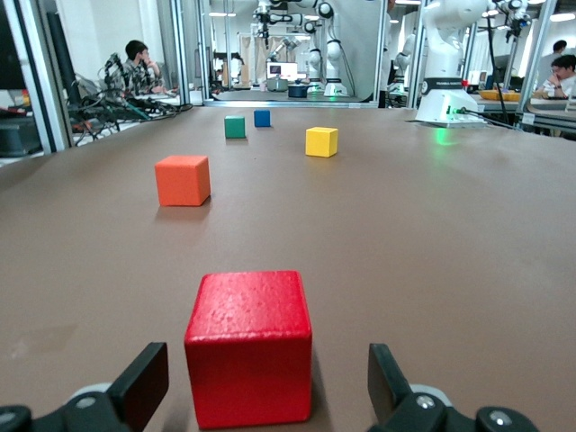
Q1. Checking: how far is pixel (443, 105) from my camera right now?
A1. Its depth is about 44.4 in.

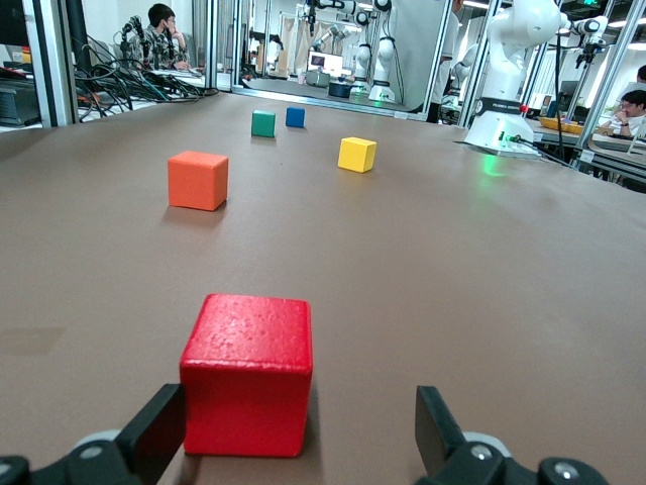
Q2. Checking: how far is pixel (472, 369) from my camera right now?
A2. Its depth is about 9.3 in.

